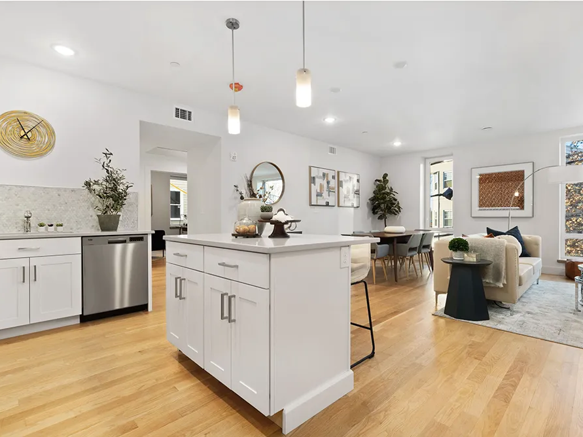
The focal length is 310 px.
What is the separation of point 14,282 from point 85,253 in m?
0.57

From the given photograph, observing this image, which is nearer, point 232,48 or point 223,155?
point 232,48

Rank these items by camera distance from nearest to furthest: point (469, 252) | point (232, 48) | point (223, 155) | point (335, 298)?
point (335, 298) < point (232, 48) < point (469, 252) < point (223, 155)

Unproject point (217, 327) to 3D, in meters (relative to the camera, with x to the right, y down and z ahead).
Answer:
(-0.42, 0.62, 1.77)

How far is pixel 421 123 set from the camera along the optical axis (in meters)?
5.18

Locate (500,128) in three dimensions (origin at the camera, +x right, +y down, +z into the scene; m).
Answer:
(3.64, -1.57, 5.49)

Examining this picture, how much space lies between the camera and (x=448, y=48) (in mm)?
2867

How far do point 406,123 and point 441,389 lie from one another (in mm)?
4329

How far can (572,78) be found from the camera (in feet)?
11.5

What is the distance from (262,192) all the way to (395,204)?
148 inches

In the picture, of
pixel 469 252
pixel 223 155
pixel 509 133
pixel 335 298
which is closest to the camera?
pixel 335 298

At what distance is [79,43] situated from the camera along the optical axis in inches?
109

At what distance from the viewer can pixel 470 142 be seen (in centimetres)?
653

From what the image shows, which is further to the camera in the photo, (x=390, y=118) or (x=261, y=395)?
(x=390, y=118)

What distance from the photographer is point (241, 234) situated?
6.47 feet

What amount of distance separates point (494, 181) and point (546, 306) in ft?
11.2

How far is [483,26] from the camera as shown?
254 cm

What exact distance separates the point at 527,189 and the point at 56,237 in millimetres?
7299

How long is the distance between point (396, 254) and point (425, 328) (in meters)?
2.04

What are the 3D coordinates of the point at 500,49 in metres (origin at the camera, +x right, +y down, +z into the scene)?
(1.92, -1.55, 2.88)

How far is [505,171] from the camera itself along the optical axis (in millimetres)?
6140

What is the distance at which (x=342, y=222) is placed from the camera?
693 cm
